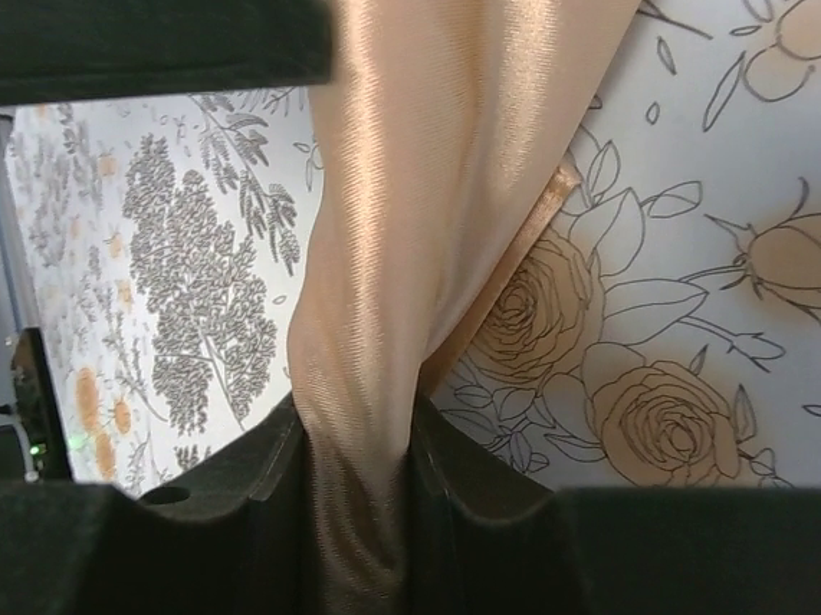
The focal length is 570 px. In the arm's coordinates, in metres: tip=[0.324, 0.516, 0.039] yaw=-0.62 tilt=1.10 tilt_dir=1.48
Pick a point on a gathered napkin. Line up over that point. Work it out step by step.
Gathered napkin: at (470, 66)
Where the gripper would land: (397, 384)
Offset right in the image ≈ 0.046 m
Offset up in the image ≈ 0.067 m
Image right, in the arm's axes = (cos(yaw), sin(yaw)) = (cos(-0.62), sin(-0.62)) = (0.814, -0.581)
Image up, in the arm's axes = (-sin(yaw), cos(yaw)) = (0.581, 0.814)
Move = offset right · image right + offset up · image up = 0.046 · (0.814, -0.581) + 0.067 · (0.581, 0.814) = (0.076, 0.028) m
Goal = tip + move = (0.324, 0.516) + (0.076, 0.028) = (0.400, 0.544) m
Length of the move = √(0.076² + 0.028²) = 0.081 m
Lined up before the move (within 0.02 m)? 0.081 ≥ 0.02, so no
